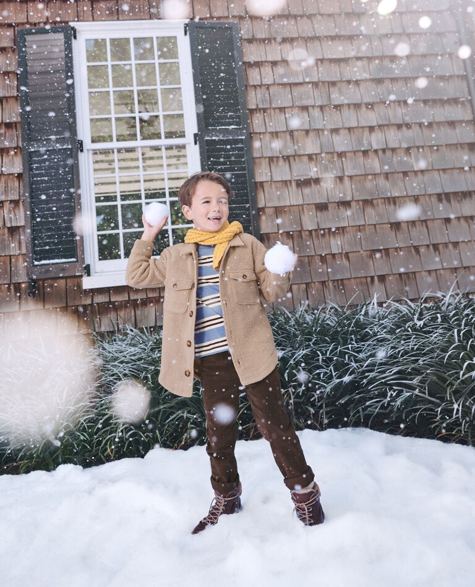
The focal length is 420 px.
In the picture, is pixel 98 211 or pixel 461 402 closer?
pixel 461 402

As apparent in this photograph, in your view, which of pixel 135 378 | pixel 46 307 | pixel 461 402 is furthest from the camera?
pixel 46 307

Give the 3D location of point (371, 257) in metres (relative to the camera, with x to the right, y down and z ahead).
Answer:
(1.29, -0.34, 4.03)

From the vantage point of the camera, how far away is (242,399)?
264 centimetres

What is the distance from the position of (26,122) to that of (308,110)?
2592 mm

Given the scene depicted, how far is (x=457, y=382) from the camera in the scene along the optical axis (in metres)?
2.30

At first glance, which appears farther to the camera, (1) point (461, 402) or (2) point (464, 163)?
(2) point (464, 163)

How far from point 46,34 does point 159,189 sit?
1693 millimetres

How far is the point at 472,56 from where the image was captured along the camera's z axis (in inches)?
164

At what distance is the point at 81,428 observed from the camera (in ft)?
8.31

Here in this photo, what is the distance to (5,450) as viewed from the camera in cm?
249

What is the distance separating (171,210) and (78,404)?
2.05 metres

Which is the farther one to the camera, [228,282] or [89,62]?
[89,62]

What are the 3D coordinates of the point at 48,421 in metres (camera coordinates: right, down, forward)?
(-1.14, 0.78, 2.53)

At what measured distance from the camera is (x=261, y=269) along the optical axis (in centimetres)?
169

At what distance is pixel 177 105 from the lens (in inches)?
159

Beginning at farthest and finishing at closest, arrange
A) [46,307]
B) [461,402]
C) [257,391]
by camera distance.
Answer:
1. [46,307]
2. [461,402]
3. [257,391]

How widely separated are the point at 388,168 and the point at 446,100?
36.9 inches

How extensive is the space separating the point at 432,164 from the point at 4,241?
160 inches

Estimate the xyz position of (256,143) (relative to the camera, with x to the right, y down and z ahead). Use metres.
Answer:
(0.18, -1.42, 3.97)

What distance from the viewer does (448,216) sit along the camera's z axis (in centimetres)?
410

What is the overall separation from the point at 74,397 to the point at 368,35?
4.25 meters

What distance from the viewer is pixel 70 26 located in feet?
12.6
